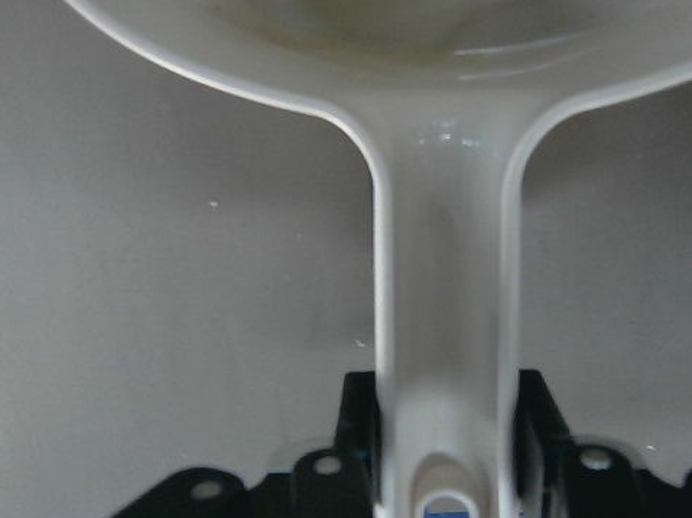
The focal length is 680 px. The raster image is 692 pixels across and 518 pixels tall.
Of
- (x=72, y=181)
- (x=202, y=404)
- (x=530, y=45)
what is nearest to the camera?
(x=530, y=45)

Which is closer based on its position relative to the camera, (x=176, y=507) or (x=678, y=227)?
(x=176, y=507)

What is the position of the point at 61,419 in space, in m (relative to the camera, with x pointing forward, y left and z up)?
(0.288, 0.117, -0.066)

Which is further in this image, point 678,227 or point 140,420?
point 140,420

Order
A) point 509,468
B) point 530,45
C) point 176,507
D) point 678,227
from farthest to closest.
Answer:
point 678,227 → point 530,45 → point 509,468 → point 176,507

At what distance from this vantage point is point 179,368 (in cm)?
27.3

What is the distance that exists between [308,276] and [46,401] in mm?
124

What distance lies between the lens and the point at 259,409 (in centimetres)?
27.4

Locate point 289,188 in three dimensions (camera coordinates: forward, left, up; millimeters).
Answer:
(242, 20, 25)

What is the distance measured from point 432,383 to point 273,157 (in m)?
0.115

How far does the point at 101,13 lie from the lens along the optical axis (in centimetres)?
15.0

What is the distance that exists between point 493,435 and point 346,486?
0.057 m

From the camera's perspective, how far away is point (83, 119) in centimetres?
24.2

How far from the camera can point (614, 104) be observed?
218 millimetres

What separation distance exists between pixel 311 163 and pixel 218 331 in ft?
0.250

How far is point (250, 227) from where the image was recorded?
0.249 m

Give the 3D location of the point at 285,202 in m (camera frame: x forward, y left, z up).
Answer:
(0.244, 0.022, 0.020)

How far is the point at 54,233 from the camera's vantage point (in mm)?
259

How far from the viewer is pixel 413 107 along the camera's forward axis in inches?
6.01

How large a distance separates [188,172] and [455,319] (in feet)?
0.428

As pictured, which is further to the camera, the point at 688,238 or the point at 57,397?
the point at 57,397

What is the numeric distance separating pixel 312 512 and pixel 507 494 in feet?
0.217

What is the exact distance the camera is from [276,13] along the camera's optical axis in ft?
0.617
